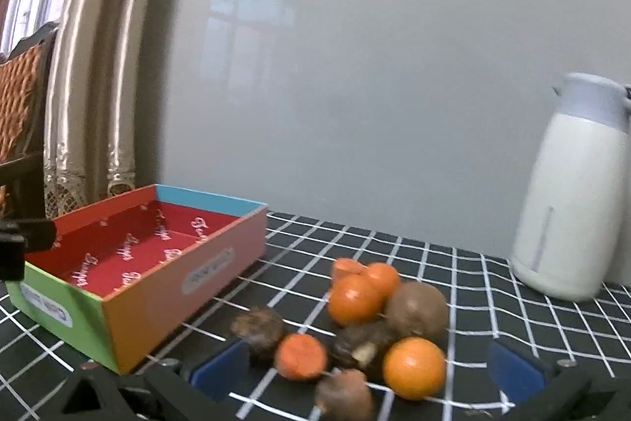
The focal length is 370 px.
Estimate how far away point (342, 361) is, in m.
0.232
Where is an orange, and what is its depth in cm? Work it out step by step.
Position in the image: (414, 366)
Edge pixels: (383, 368), (446, 368)
Size in the image = 446 - 383 = 63 px
Actual size ≈ 3.9 cm
Distance = focal length × actual size / size in the image = 370 × 3.9 / 63 = 22.9 cm
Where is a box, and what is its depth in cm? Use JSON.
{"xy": [131, 263], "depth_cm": 32.6}
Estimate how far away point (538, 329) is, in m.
0.330
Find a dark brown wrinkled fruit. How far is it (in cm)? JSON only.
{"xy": [260, 325], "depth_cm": 23.6}
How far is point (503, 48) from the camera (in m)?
0.445
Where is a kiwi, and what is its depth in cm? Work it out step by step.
Position in the image: (416, 310)
Edge pixels: (386, 306), (448, 314)
Size in the image = √((448 - 386)² + (314 - 306)²) = 63 px
Actual size ≈ 4.8 cm
Distance = focal length × actual size / size in the image = 370 × 4.8 / 63 = 28.2 cm
